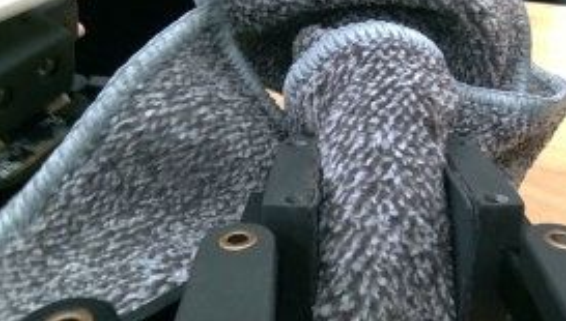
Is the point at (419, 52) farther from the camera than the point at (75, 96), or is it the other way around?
I think the point at (75, 96).
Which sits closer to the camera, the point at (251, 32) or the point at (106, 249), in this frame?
Looks like the point at (106, 249).
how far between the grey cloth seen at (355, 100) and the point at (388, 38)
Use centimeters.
approx 1.8 cm
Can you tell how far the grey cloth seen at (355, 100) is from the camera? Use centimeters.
Roughly 9.0 cm from the viewpoint.
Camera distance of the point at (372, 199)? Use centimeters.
The camera is 8.0 cm from the point at (372, 199).
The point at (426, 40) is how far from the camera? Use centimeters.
Looks like 9.9 cm.
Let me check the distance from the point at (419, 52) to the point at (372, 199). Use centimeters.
3.7 cm
